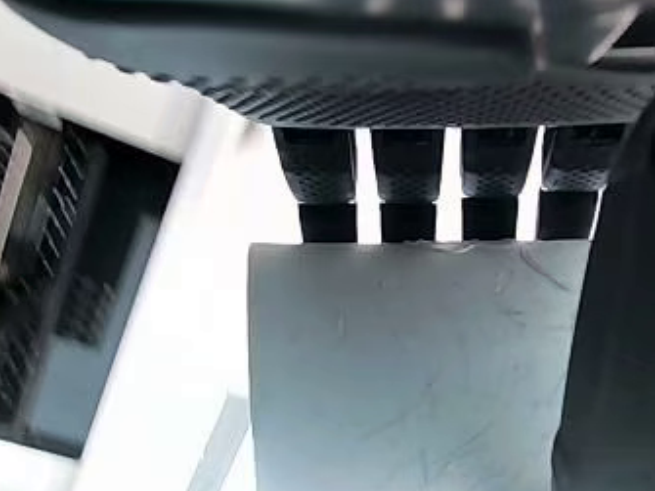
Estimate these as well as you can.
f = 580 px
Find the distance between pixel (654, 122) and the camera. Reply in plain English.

It's roughly 4.8 cm from the lens.

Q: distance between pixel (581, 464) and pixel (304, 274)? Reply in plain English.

The distance is about 5.7 cm.

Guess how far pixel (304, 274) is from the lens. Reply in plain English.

10.4 cm from the camera.

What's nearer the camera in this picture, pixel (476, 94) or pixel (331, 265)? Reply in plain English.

Pixel (476, 94) is closest.

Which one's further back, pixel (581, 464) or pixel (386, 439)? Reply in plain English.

Pixel (386, 439) lies farther out.

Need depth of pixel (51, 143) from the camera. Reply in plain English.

Close to 89.9 cm.

